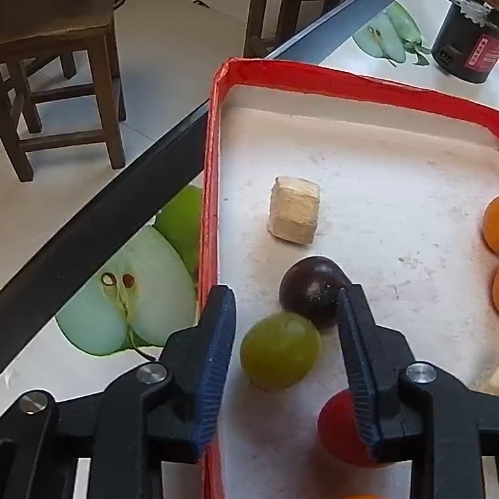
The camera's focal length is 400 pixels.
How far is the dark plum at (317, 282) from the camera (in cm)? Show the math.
Physical size ≈ 2.3 cm
Endpoints: (301, 315), (329, 259)
Apparent size = √((329 − 301)² + (315 − 259)²) = 63 px
Depth = focal length × physical size ÷ apparent size = 400 × 2.3 ÷ 63 = 14.6 cm
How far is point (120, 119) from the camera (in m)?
1.24
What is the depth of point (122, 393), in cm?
7.2
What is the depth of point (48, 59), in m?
1.28
